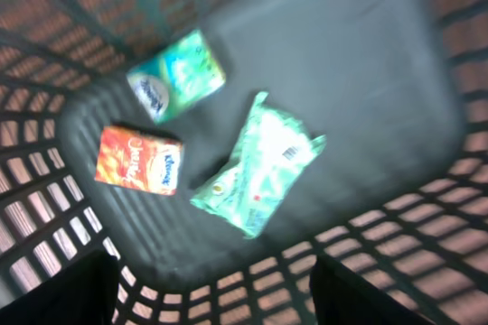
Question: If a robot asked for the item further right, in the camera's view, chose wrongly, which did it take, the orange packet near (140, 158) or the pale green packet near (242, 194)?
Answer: The orange packet

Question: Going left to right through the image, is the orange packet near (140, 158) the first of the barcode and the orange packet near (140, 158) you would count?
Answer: Yes

